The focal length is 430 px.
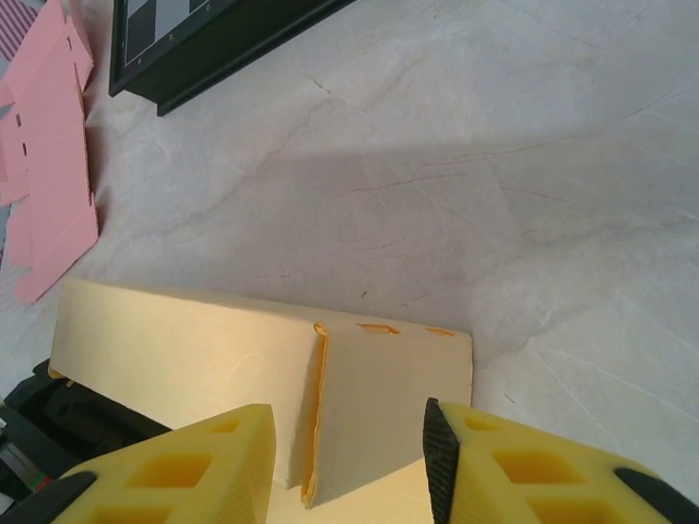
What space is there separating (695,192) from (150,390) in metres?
0.192

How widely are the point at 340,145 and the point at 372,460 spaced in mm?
172

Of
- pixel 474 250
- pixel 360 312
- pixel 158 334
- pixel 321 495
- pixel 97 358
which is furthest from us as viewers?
pixel 360 312

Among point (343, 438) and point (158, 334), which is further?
point (158, 334)

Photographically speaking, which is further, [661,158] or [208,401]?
[661,158]

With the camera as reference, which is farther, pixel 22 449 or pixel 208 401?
pixel 22 449

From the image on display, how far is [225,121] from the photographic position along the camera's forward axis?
11.96 inches

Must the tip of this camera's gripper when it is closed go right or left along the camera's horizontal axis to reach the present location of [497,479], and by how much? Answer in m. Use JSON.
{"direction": "right", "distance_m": 0.020}

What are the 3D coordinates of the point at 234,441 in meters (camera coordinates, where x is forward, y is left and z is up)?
(0.072, 0.019, -0.030)

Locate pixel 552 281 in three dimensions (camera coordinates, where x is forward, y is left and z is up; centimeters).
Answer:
(16.7, -8.1, -0.7)

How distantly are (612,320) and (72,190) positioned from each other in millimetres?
485

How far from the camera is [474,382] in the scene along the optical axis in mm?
180

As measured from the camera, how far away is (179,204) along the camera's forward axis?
325 mm

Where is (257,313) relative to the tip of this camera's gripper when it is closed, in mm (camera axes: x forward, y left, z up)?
(22, 25, 22)

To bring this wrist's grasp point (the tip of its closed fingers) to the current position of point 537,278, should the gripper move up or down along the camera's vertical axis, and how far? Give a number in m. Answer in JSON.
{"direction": "up", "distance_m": 0.029}

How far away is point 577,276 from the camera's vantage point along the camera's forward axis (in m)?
0.162

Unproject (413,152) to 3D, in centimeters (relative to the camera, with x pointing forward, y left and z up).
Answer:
(21.0, -3.4, 5.5)

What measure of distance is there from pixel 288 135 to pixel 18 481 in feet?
0.695

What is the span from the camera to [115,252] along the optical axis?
376mm

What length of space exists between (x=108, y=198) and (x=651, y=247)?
16.23 inches

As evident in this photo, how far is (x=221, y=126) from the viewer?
0.306 m

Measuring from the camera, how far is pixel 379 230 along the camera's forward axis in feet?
0.711

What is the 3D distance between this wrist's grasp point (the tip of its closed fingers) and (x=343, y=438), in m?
0.015

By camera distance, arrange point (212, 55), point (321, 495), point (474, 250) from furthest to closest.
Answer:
point (212, 55) > point (474, 250) > point (321, 495)

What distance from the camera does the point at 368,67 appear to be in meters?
0.233

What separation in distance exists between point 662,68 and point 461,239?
3.72 inches

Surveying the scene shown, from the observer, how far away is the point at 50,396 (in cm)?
19.0
